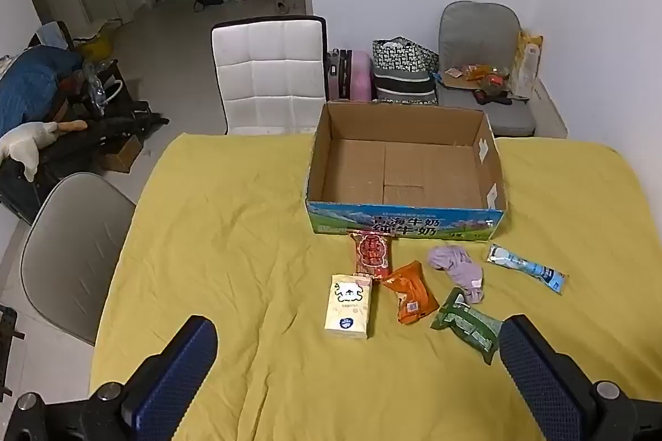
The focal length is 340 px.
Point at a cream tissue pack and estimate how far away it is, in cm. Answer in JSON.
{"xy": [348, 305], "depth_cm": 53.8}
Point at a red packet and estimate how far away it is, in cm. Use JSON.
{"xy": [371, 253], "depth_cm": 59.4}
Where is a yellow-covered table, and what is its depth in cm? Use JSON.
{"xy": [255, 239], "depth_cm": 63.5}
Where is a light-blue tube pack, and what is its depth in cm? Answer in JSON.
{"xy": [524, 267], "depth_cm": 58.0}
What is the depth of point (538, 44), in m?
1.19
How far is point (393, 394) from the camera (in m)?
0.48
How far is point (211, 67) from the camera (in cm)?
240.8
